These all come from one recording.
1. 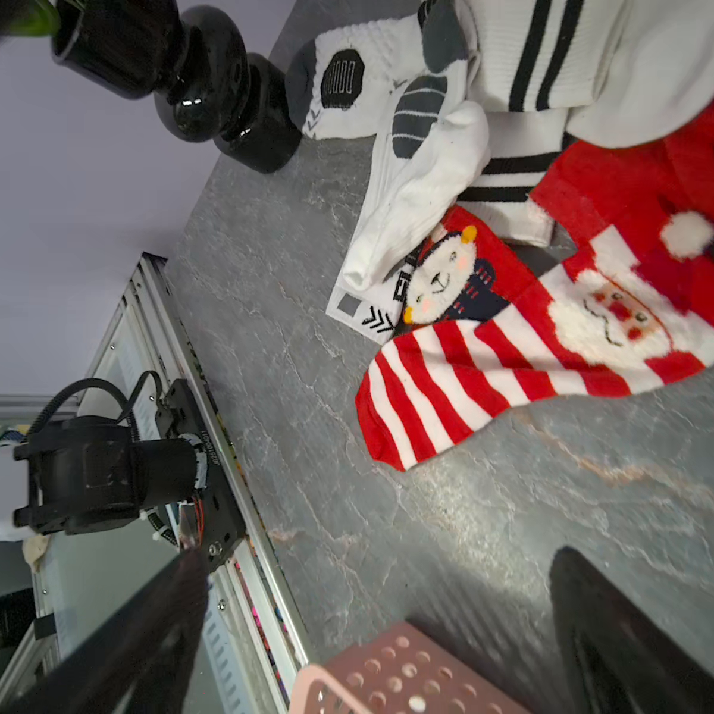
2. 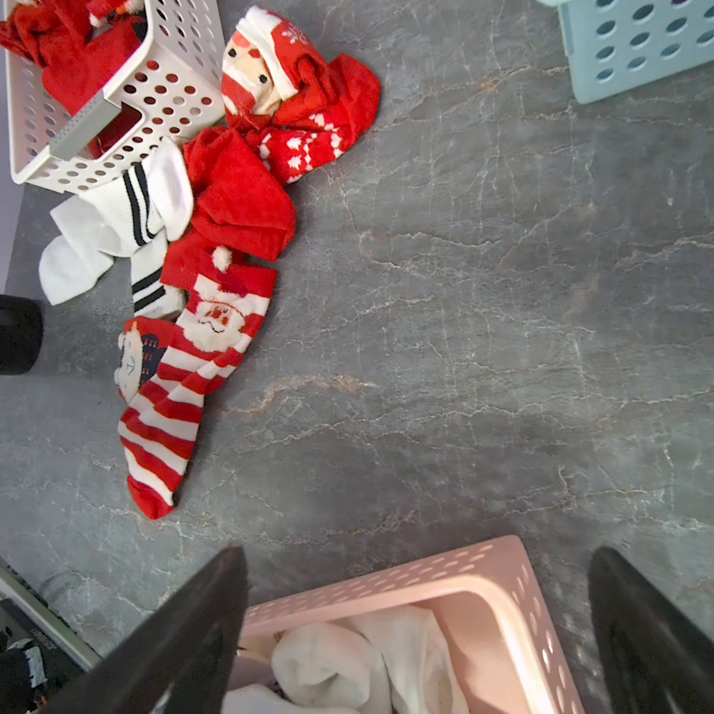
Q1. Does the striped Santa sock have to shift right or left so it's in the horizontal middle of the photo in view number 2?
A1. Right.

